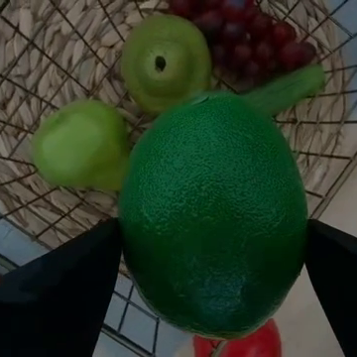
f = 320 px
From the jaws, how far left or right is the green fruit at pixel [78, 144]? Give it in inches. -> To be in line with the green fruit at pixel [78, 144], the fingertips should slide 3.6 inches to the left.
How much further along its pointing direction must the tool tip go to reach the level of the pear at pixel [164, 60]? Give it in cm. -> Along the gripper's pointing direction, the pear at pixel [164, 60] lies ahead of the fingertips by 13.0 centimetres.
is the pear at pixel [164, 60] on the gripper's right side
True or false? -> false
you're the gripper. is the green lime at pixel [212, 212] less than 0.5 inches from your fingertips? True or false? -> false
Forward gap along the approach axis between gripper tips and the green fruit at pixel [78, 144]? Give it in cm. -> Measured along the approach axis, the fingertips are short of the green fruit at pixel [78, 144] by 13.4 centimetres.
